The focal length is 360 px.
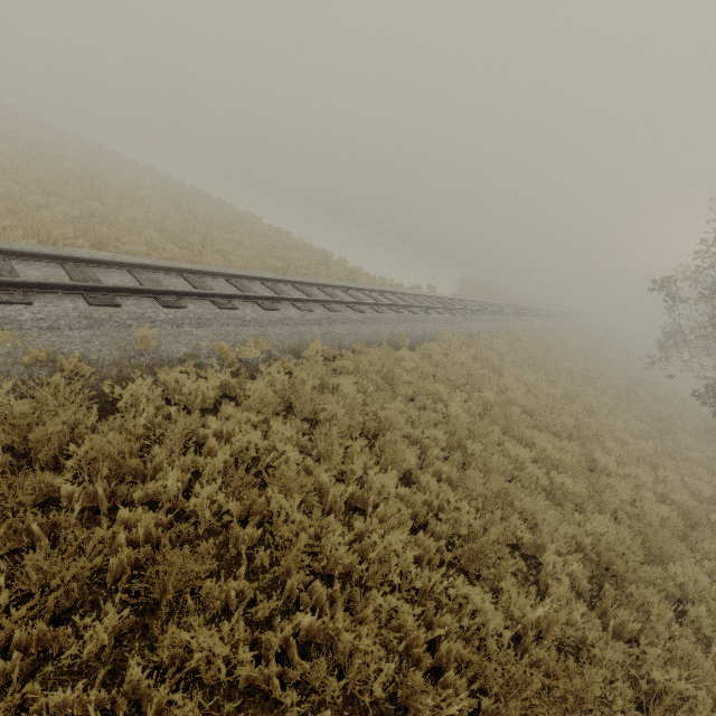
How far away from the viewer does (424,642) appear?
371 cm

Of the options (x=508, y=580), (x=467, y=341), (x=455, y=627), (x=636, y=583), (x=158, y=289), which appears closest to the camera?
(x=455, y=627)

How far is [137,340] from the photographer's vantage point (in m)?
6.12

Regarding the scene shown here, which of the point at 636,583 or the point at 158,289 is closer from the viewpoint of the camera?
the point at 636,583

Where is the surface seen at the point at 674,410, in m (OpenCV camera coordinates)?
(14.36, 2.36, 16.27)

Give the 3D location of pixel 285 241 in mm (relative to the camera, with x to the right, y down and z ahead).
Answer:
(-4211, -6822, 20891)

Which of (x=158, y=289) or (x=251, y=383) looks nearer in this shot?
(x=251, y=383)

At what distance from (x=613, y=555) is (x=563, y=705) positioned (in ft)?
9.68

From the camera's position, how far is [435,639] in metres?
3.92

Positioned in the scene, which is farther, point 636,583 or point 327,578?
point 636,583

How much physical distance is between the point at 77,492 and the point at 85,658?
1356 millimetres

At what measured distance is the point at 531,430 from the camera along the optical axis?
910 cm

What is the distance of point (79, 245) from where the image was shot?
9.36 metres

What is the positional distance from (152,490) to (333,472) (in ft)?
7.54

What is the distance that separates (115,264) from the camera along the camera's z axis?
8023mm

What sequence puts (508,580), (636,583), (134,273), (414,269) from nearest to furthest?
(508,580), (636,583), (134,273), (414,269)

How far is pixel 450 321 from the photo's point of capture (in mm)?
16578

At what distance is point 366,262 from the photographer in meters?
31.7

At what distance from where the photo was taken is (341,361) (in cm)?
812
